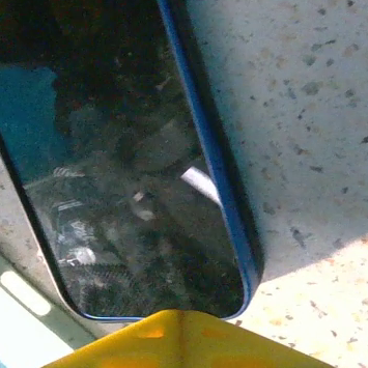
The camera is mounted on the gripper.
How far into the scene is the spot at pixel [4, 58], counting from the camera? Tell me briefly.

I'd say 4.5 inches.

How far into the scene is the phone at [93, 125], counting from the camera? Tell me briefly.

I'd say 4.3 inches.

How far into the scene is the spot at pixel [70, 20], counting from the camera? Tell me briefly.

I'd say 4.0 inches.

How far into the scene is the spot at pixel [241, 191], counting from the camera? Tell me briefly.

I'd say 4.5 inches.

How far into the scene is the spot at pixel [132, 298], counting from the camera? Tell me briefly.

I'd say 4.9 inches.

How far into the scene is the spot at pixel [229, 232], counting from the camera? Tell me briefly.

I'd say 4.2 inches.

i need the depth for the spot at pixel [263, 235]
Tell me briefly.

Depth: 4.7 inches.

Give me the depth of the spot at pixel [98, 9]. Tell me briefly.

Close to 3.9 inches.

